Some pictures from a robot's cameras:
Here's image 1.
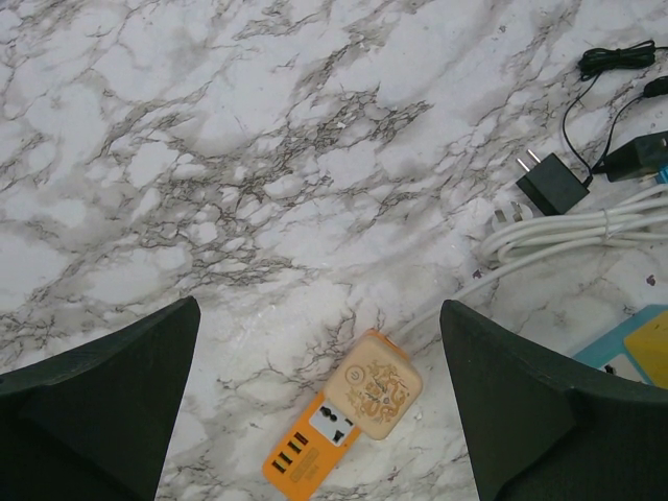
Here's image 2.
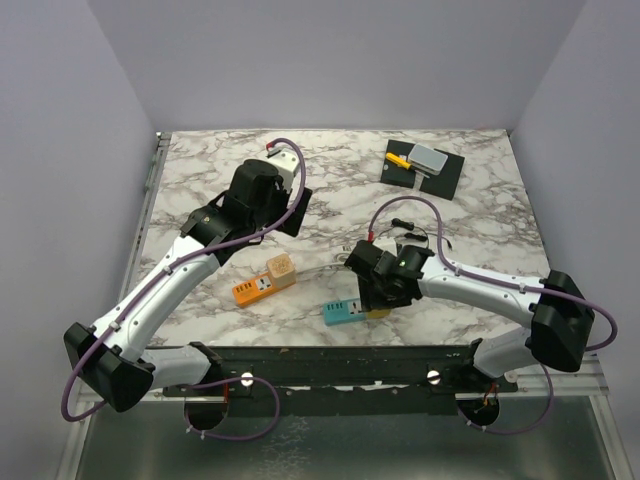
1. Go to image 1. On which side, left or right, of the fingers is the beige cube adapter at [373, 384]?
Right
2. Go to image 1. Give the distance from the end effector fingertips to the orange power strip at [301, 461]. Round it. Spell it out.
Twenty-six centimetres
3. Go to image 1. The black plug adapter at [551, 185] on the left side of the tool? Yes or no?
No
